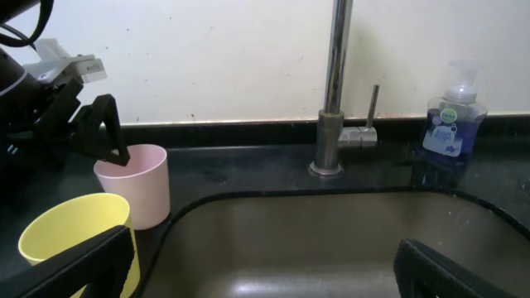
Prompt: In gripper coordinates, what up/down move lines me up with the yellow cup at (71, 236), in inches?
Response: down by 4.2 inches

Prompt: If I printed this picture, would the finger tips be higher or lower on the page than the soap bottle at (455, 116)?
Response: lower

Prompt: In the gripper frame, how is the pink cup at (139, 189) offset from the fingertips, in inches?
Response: left by 5.4 inches; down by 3.9 inches; forward by 6.5 inches

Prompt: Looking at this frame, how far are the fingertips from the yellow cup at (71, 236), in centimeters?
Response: about 23.1 centimeters

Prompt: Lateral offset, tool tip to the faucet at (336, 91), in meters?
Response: right by 0.092 meters

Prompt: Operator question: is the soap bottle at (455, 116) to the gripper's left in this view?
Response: no

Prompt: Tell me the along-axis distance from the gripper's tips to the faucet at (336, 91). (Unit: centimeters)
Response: about 29.0 centimeters

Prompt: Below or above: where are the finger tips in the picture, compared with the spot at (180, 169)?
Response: below

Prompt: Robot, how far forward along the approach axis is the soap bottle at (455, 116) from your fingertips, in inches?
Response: about 12.4 inches

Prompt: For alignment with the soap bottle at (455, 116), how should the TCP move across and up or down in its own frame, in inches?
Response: right by 11.0 inches; down by 2.7 inches

